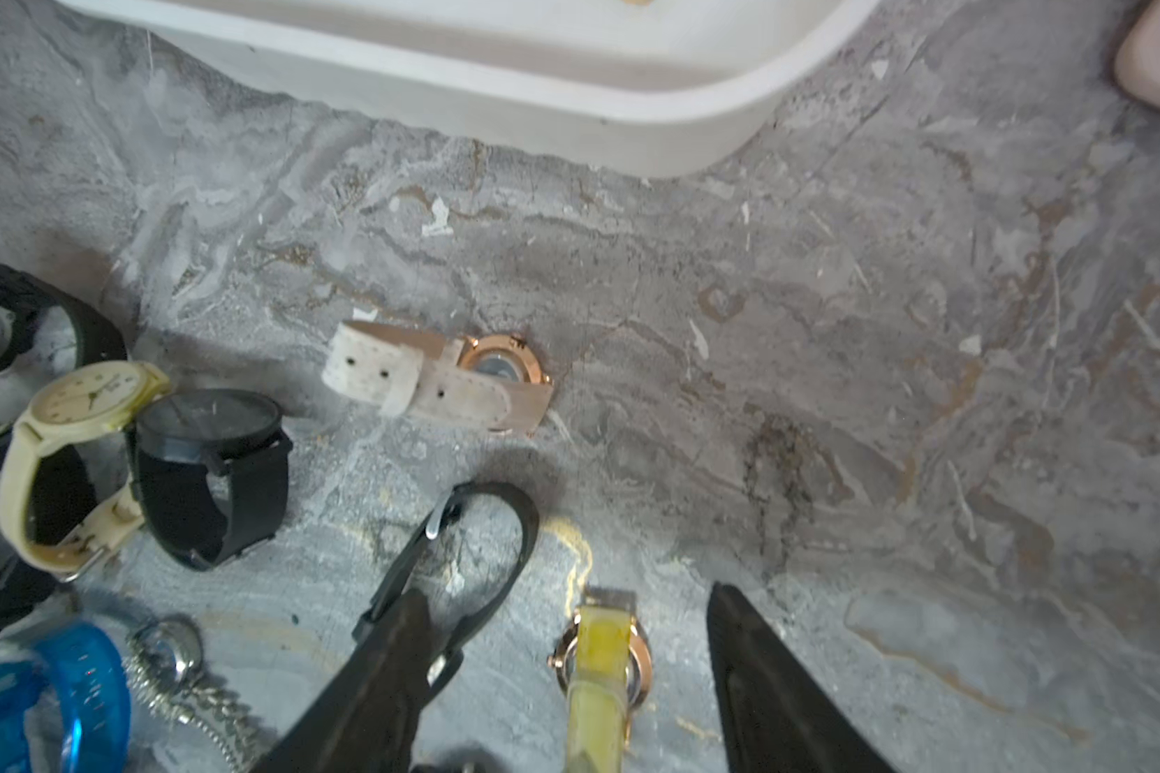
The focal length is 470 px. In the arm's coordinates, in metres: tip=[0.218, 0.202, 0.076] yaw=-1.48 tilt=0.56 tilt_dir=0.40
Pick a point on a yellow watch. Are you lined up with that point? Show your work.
Yellow watch: at (603, 659)
Going straight down, the gripper lands at: (614, 521)
Error right in the image ≈ -0.002 m
Error up in the image ≈ -0.033 m
Image right, in the arm's axes = (cos(yaw), sin(yaw)) = (cos(-1.48), sin(-1.48)) = (0.091, -0.996)
Image up, in the arm's axes = (-sin(yaw), cos(yaw)) = (0.996, 0.091)
Move = error right * image right + error up * image up = -0.002 * (0.091, -0.996) + (-0.033) * (0.996, 0.091) = (-0.033, -0.001) m
Goal = tip + move = (0.218, 0.202) + (-0.033, -0.001) = (0.185, 0.201) m
Distance to move = sqrt((-0.033)^2 + (-0.001)^2) = 0.033 m
Lined up (within 0.02 m)? 0.033 >= 0.02, so no
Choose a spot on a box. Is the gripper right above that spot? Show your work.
Box: at (439, 86)
Going straight down, the gripper lands at: (614, 521)
Error right in the image ≈ -0.032 m
Error up in the image ≈ 0.106 m
Image right, in the arm's axes = (cos(yaw), sin(yaw)) = (cos(-1.48), sin(-1.48)) = (0.091, -0.996)
Image up, in the arm's axes = (-sin(yaw), cos(yaw)) = (0.996, 0.091)
Move = error right * image right + error up * image up = -0.032 * (0.091, -0.996) + 0.106 * (0.996, 0.091) = (0.103, 0.042) m
Goal = tip + move = (0.218, 0.202) + (0.103, 0.042) = (0.321, 0.244) m
Distance to move = sqrt(0.103^2 + 0.042^2) = 0.111 m
Lined up (within 0.02 m)? 0.111 >= 0.02, so no
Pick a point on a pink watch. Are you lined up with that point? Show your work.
Pink watch: at (439, 376)
Going straight down, the gripper lands at: (614, 521)
Error right in the image ≈ -0.036 m
Error up in the image ≈ 0.045 m
Image right, in the arm's axes = (cos(yaw), sin(yaw)) = (cos(-1.48), sin(-1.48)) = (0.091, -0.996)
Image up, in the arm's axes = (-sin(yaw), cos(yaw)) = (0.996, 0.091)
Move = error right * image right + error up * image up = -0.036 * (0.091, -0.996) + 0.045 * (0.996, 0.091) = (0.042, 0.040) m
Goal = tip + move = (0.218, 0.202) + (0.042, 0.040) = (0.260, 0.242) m
Distance to move = sqrt(0.042^2 + 0.040^2) = 0.058 m
Lined up (within 0.02 m)? 0.058 >= 0.02, so no
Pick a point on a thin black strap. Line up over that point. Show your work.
Thin black strap: at (527, 519)
Going straight down, the gripper lands at: (614, 521)
Error right in the image ≈ -0.027 m
Error up in the image ≈ 0.003 m
Image right, in the arm's axes = (cos(yaw), sin(yaw)) = (cos(-1.48), sin(-1.48)) = (0.091, -0.996)
Image up, in the arm's axes = (-sin(yaw), cos(yaw)) = (0.996, 0.091)
Move = error right * image right + error up * image up = -0.027 * (0.091, -0.996) + 0.003 * (0.996, 0.091) = (0.001, 0.027) m
Goal = tip + move = (0.218, 0.202) + (0.001, 0.027) = (0.219, 0.229) m
Distance to move = sqrt(0.001^2 + 0.027^2) = 0.027 m
Lined up already (within 0.02 m)? 0.027 >= 0.02, so no
